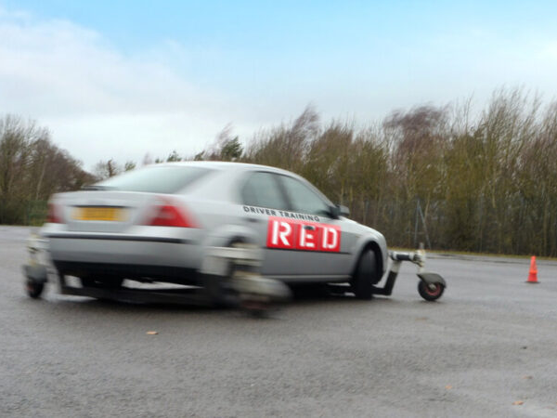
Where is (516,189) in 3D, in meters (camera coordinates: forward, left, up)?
(28.91, -8.73, 0.73)

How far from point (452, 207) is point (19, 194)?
34.4 metres

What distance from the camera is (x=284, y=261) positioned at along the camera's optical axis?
8.55 m

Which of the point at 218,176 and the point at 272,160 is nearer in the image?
the point at 218,176

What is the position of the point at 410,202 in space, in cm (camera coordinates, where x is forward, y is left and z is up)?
(3179, -534, 28)

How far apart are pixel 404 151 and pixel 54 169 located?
113 feet

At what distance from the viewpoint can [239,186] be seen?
8.14 m

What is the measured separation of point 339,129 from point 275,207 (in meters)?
31.9

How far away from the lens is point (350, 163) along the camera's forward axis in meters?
36.6

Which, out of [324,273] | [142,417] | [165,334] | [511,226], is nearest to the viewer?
[142,417]

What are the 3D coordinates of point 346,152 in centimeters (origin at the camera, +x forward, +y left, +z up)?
(3663, -317, 261)

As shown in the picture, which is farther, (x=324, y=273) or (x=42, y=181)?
(x=42, y=181)

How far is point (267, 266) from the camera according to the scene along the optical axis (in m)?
8.30

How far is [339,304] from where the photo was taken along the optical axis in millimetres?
9359

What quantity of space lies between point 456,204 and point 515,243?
9.21 ft

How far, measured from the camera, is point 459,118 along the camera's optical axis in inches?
1328

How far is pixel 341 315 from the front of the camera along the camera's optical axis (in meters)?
8.24

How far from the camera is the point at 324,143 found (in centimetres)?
3830

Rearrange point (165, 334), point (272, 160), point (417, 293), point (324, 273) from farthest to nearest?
point (272, 160) → point (417, 293) → point (324, 273) → point (165, 334)

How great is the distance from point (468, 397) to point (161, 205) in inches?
144

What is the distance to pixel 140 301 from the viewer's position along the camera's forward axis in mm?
8018

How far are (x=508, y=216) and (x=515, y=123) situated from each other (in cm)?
436
